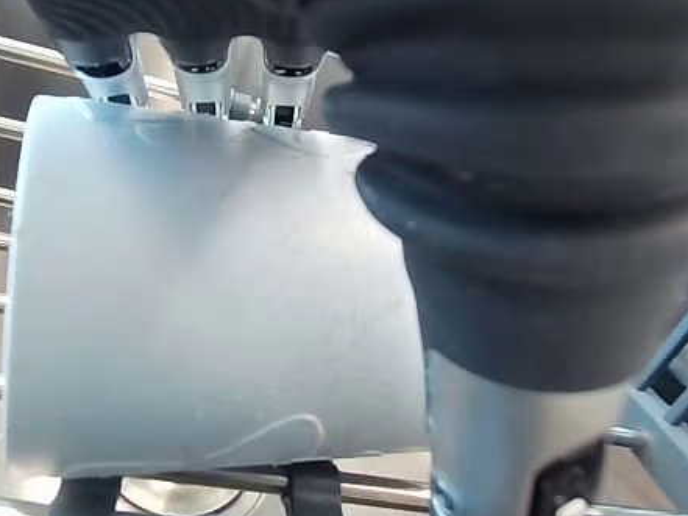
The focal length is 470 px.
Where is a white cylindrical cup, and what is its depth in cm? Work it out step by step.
Position in the image: (203, 290)
Edges: (213, 120), (213, 466)
Apparent size = 466 − 120 = 346 px
True size ≈ 6.9 cm
Distance from the camera = focal length × true size ÷ apparent size = 470 × 6.9 ÷ 346 = 9.4 cm
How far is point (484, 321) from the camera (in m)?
0.062
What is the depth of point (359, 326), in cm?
9.5
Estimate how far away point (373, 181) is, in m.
0.064
